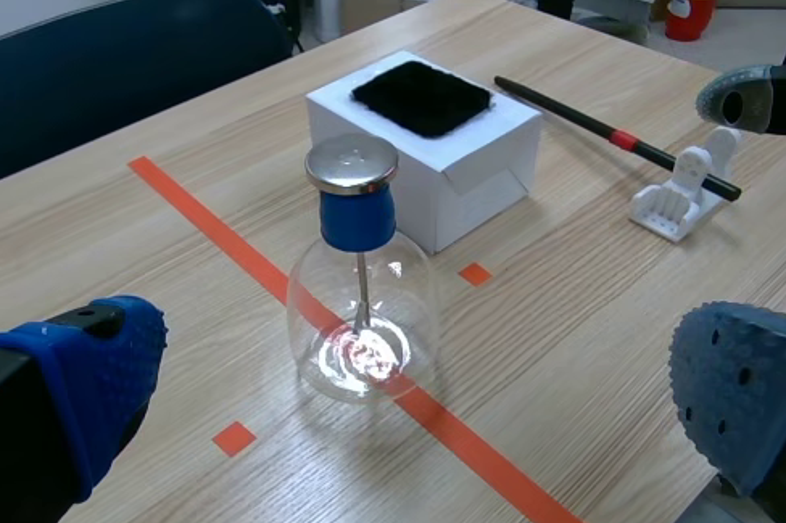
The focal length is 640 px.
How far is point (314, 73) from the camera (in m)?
0.710
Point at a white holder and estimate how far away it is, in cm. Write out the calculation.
Position in the image: (675, 208)
Opposite edges: (647, 229), (737, 146)
Apparent span = √((737 - 647)² + (229 - 146)²) = 122 px
True span ≈ 9.3 cm
Distance from the camera = focal length × true span / apparent span = 640 × 9.3 / 122 = 48.8 cm
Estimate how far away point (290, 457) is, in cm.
38.0
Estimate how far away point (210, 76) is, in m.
0.728
